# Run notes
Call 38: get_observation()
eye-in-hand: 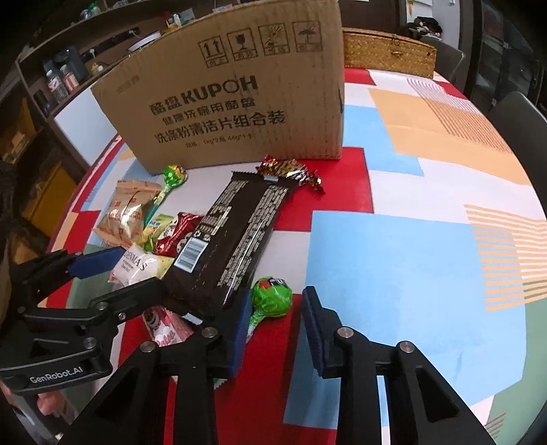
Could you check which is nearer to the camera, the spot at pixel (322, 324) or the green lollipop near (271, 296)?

The spot at pixel (322, 324).

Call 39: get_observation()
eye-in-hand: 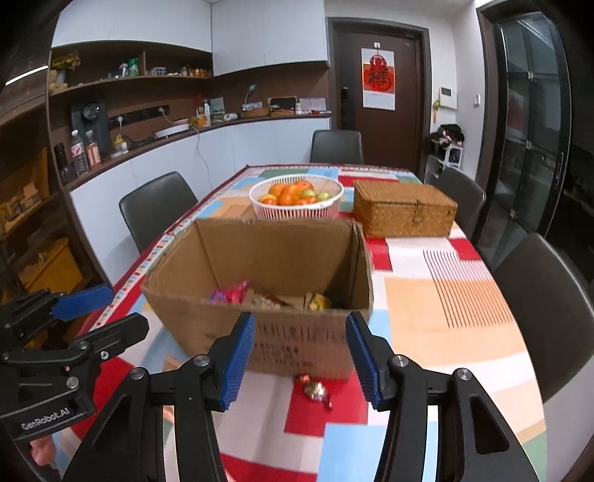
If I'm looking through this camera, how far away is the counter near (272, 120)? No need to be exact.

About 1.71m.

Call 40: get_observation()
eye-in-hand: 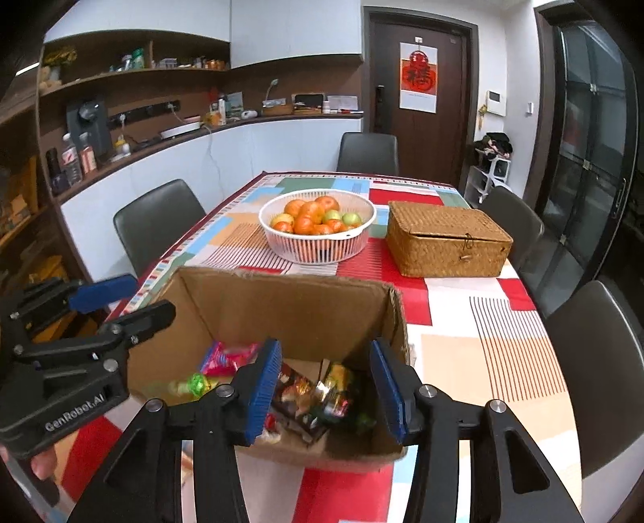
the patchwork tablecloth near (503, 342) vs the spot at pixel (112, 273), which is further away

The spot at pixel (112, 273).

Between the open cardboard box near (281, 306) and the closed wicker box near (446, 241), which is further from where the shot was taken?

The closed wicker box.

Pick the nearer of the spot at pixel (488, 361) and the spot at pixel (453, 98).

The spot at pixel (488, 361).

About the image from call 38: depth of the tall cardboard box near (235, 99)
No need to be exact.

About 0.14m.

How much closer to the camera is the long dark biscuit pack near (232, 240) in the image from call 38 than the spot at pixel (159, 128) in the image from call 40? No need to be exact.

1.06m.

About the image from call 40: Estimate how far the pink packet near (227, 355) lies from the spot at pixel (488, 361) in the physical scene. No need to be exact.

About 0.37m.

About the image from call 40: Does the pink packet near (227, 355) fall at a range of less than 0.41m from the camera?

Yep.

